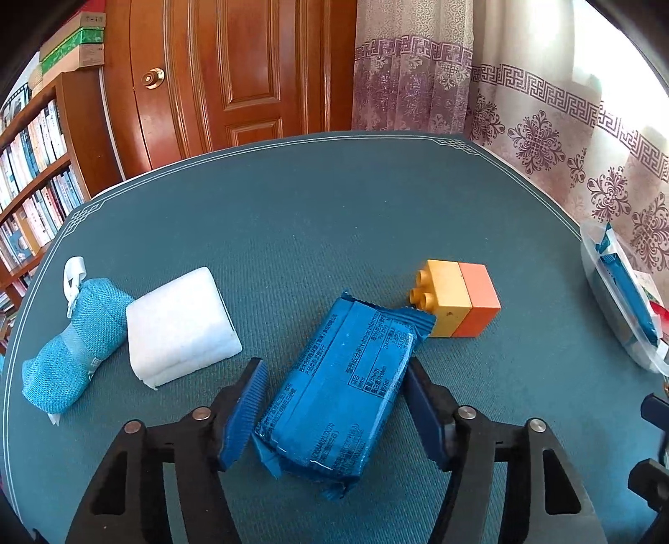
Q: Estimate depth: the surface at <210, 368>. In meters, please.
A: 0.122 meters
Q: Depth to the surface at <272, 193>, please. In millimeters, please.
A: 230 millimeters
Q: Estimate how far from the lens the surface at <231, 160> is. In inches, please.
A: 11.4 inches
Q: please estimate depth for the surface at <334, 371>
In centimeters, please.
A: 10.2 centimeters
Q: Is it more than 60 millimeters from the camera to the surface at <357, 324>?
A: Yes
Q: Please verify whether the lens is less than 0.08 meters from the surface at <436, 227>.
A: No
